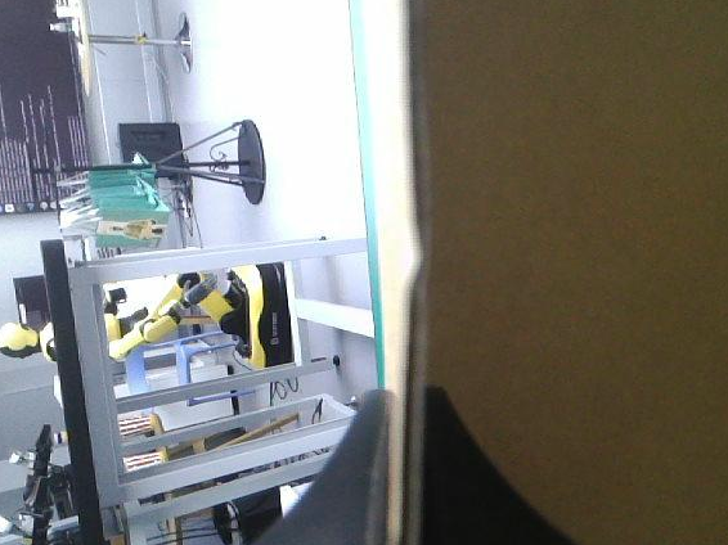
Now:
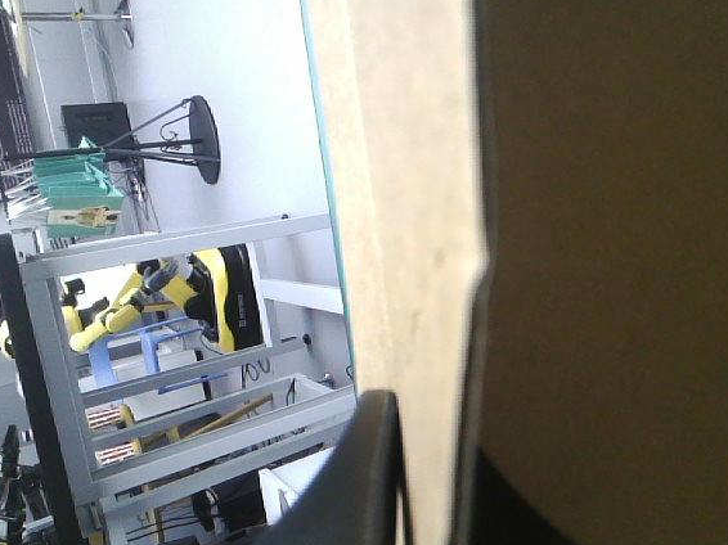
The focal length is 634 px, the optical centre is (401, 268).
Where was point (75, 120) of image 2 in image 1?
[130, 137]
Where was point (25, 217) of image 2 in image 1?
[76, 226]
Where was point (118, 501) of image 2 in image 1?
[142, 507]
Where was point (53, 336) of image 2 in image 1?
[94, 340]
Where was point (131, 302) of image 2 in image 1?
[170, 313]
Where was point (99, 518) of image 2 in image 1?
[122, 522]
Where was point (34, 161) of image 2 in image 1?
[88, 173]
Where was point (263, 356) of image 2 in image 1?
[292, 375]
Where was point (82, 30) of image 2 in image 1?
[144, 53]
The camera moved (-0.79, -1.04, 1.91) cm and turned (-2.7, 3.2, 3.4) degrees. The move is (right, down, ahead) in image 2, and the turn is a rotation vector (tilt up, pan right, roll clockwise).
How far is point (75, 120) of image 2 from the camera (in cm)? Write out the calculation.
In image 1: (130, 137)
Lens distortion: small
With the camera's turn undone = (130, 137) rotated by (2.7, -3.2, -3.4) degrees = (75, 120)
Parallax in x = 75 - 75 = 0 px, too small to triangulate
Depth by eye ≈ 469.6 cm
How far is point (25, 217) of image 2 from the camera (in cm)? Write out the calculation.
In image 1: (76, 226)
Lens distortion: small
With the camera's turn undone = (76, 226) rotated by (2.7, -3.2, -3.4) degrees = (26, 215)
Parallax in y = 215 - 217 = -2 px, too small to triangulate
Depth by eye ≈ 317.0 cm
